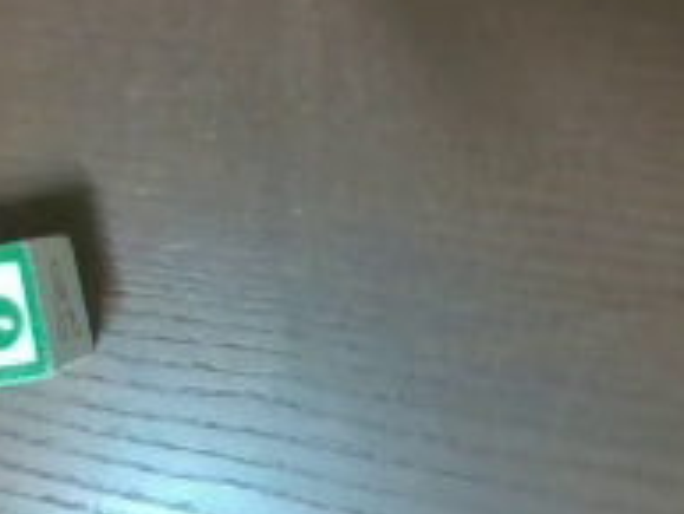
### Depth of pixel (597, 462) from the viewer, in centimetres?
about 26.6 cm

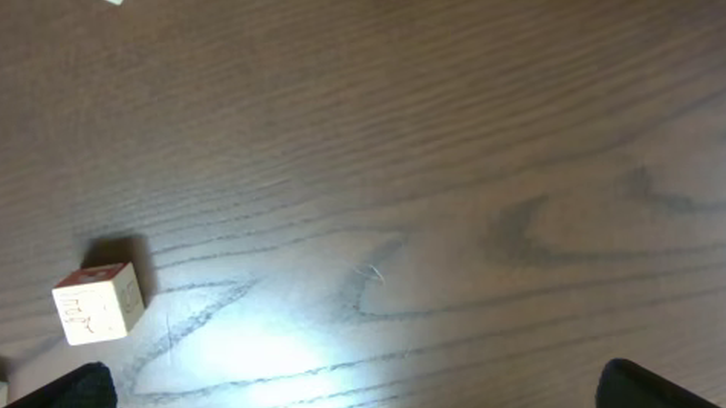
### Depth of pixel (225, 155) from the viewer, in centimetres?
about 25.4 cm

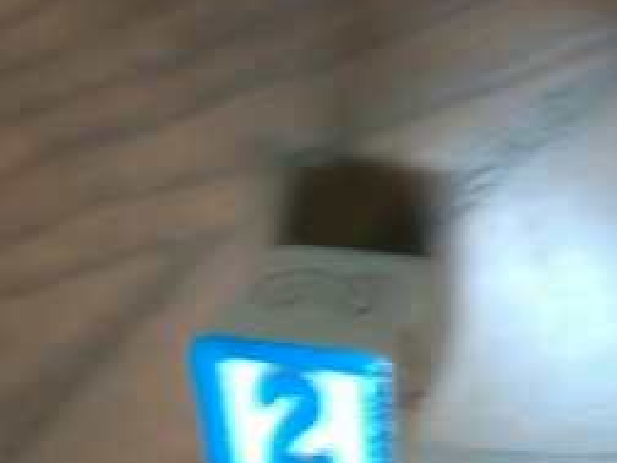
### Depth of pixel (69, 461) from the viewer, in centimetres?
about 18.8 cm

